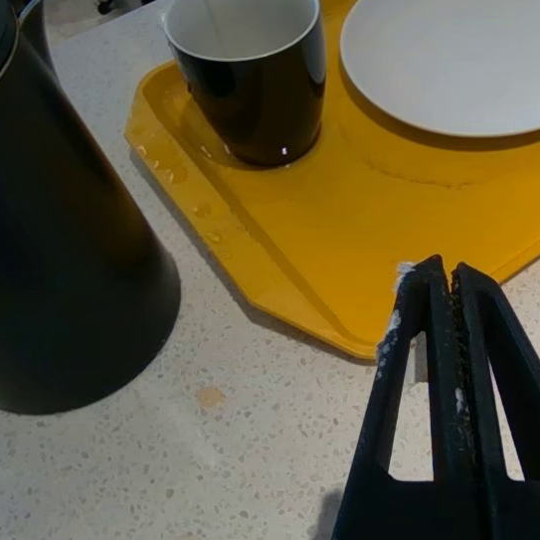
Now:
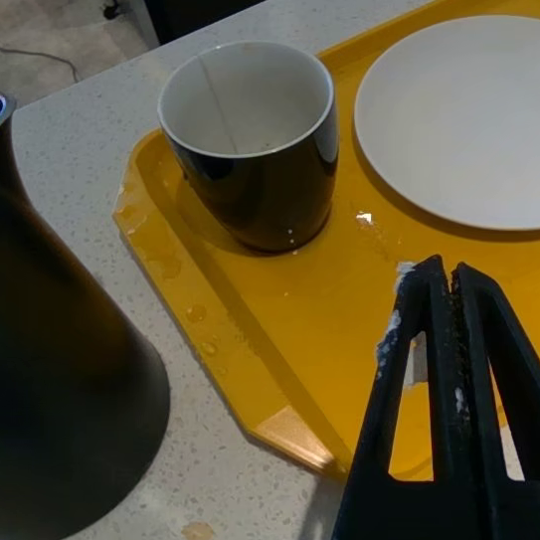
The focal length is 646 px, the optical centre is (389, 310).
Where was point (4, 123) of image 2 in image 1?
[39, 4]
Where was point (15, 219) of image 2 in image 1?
[50, 87]
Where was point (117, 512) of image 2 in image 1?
[137, 382]
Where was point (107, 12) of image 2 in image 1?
[102, 7]
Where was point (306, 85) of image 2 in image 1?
[293, 3]
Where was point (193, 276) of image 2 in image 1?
[198, 180]
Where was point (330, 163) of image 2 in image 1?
[318, 85]
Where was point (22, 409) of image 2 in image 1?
[57, 257]
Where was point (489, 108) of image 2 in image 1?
[463, 39]
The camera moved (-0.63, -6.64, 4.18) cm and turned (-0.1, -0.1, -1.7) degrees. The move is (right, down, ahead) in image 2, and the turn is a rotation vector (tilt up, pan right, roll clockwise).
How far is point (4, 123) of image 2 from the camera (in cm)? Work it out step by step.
In image 1: (39, 4)
Lens distortion: too large to triangulate
Depth by eye ≈ 22.1 cm
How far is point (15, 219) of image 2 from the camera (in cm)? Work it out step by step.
In image 1: (50, 87)
Lens distortion: small
Corrected for the turn = (50, 87) rotated by (0.1, 0.1, 1.7) degrees = (58, 76)
Disparity in y = 76 − 219 = -143 px
Pixels from centre = 76 − 310 = -234 px
Depth = (focal length × move down − pixels from centre × move ahead) ÷ disparity = (646 × (-6.64) − (-234) × 4.18) ÷ (-143) = (-4289.44 − (-978.12)) ÷ (-143) = -3311.32 ÷ (-143) = 23.2 cm
